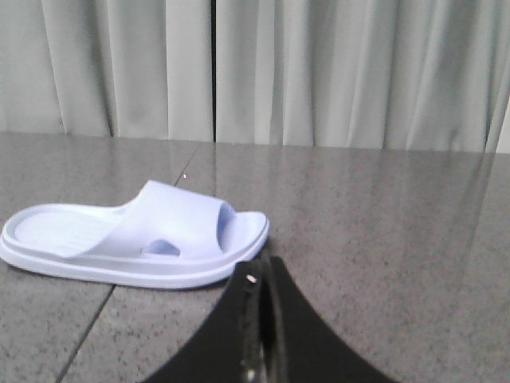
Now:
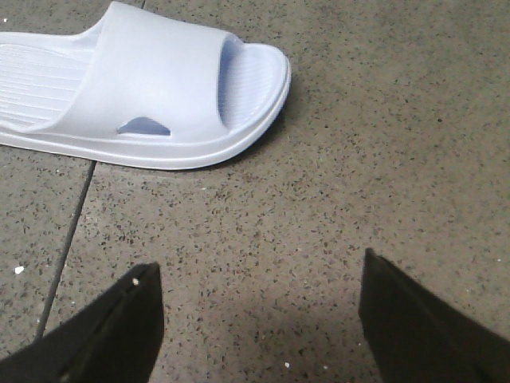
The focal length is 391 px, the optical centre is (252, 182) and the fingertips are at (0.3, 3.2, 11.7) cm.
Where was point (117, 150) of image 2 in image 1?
[136, 270]
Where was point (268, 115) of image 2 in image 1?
[253, 246]
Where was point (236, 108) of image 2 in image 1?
[230, 242]
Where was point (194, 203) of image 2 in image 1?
[193, 311]
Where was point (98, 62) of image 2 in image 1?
[133, 210]
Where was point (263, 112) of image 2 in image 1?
[249, 243]
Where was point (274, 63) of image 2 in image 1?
[257, 219]
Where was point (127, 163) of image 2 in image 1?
[142, 282]
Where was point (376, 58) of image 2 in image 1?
[333, 230]
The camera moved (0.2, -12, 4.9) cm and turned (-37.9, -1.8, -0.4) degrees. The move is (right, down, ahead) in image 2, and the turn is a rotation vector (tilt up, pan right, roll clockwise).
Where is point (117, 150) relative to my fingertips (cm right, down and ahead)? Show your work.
Match in image 1: (136, 270)
Lens distortion: small
Without the rotation = (136, 270) rotated by (37.9, 1.8, 0.4) degrees = (141, -3)
Shift in y = -3 - 150 = -153 px
Pixels from centre = -3 - 182 = -185 px
Depth = (focal length * move down - pixels from centre * move ahead) / shift = (391 * (-12) - (-185) * 4.9) / (-153) = (-4692 - (-906.5)) / (-153) = -3785.5 / (-153) = 24.7 cm
Right of the camera = (x - centre x) * depth / focal length = (117 - 252) * 24.7 / 391 = -8.5 cm
Down from the camera = (y - centre y) * depth / focal length = (150 - 182) * 24.7 / 391 = -2.0 cm
Offset = (right, down, depth) - fingertips = (-8.5, -2.0, 24.7) - (0.3, 3.2, 11.7) = (-8.8, -5.2, 13.0) cm
Would the fingertips close on that exact spot? no
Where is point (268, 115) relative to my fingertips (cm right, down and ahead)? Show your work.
Match in image 1: (253, 246)
Lens distortion: small
Without the rotation = (253, 246) rotated by (37.9, 1.8, 0.4) degrees = (267, -31)
Shift in y = -31 - 115 = -146 px
Pixels from centre = -31 - 182 = -213 px
Depth = (focal length * move down - pixels from centre * move ahead) / shift = (391 * (-12) - (-213) * 4.9) / (-146) = (-4692 - (-1043.7)) / (-146) = -3648.3 / (-146) = 25.0 cm
Right of the camera = (x - centre x) * depth / focal length = (268 - 252) * 25.0 / 391 = 1.0 cm
Down from the camera = (y - centre y) * depth / focal length = (115 - 182) * 25.0 / 391 = -4.3 cm
Offset = (right, down, depth) - fingertips = (1.0, -4.3, 25.0) - (0.3, 3.2, 11.7) = (0.7, -7.5, 13.3) cm
Would the fingertips close on that exact spot? no
